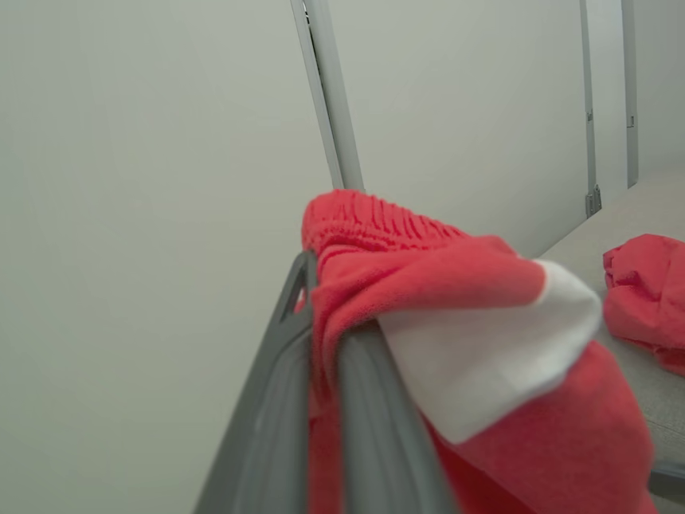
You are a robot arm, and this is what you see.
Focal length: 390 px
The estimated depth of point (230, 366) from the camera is 25.9 inches.
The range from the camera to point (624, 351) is 17.7 inches.
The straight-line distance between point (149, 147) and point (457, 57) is 29.1 inches.
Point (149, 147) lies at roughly 20.7 inches from the camera.
